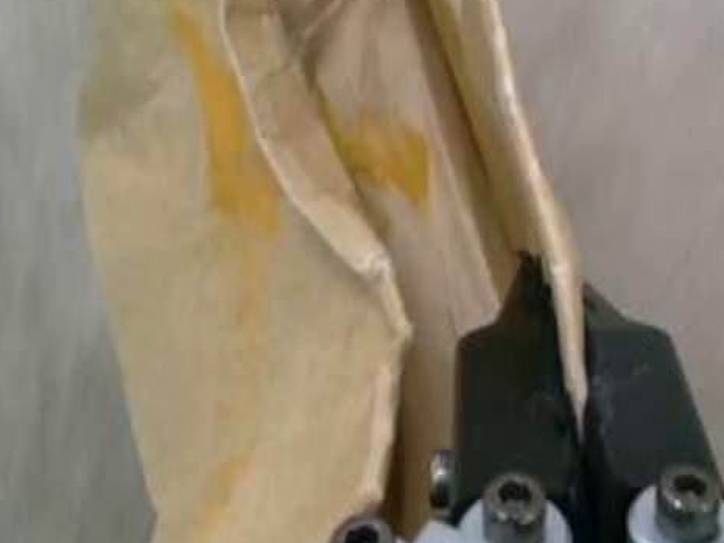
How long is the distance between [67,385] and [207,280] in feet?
0.342

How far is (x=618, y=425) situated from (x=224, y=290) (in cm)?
9.6

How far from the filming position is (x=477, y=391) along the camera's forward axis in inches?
4.34

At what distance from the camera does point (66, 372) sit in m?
0.257

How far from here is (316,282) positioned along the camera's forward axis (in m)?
0.155

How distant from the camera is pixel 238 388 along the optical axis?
0.165 metres

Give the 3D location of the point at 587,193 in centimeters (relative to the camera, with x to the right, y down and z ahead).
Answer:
(7.5, -1.9, 24.5)

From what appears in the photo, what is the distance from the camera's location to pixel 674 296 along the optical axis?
0.725 ft

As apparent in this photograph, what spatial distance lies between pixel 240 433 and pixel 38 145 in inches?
7.20

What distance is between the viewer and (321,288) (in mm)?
154

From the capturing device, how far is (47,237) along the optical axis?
0.285 metres

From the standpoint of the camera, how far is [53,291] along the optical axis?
0.274m

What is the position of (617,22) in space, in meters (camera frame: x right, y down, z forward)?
(0.096, -0.070, 0.276)

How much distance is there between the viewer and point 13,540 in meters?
0.234

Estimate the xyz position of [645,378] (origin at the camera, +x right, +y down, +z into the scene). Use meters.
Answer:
(0.042, 0.012, 0.107)

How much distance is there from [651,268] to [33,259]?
0.209 m

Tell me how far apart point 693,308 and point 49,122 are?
24.1 centimetres
